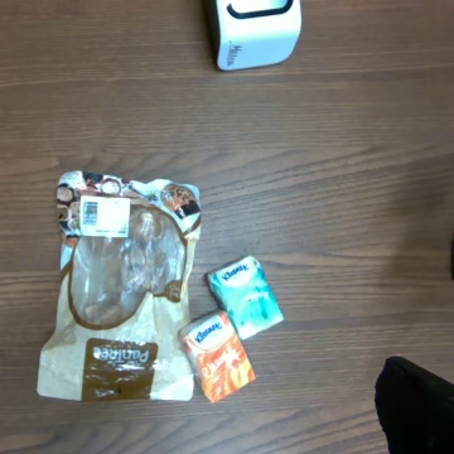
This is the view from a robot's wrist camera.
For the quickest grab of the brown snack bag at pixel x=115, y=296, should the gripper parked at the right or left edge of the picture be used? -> left
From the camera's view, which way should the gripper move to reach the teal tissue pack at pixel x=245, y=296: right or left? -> right
